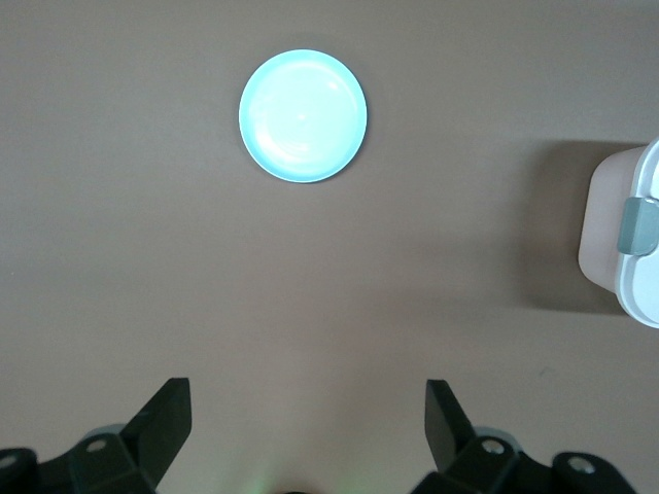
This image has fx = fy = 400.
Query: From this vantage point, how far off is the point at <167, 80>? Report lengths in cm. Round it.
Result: 59 centimeters
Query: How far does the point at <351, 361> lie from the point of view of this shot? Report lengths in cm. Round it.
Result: 65 centimeters
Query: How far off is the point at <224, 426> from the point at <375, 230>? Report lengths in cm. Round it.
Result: 42 centimeters
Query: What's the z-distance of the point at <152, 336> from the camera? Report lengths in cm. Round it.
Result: 66 centimeters
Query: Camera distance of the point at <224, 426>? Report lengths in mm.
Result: 678 millimeters
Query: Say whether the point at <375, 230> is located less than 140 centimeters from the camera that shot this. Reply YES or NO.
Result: YES
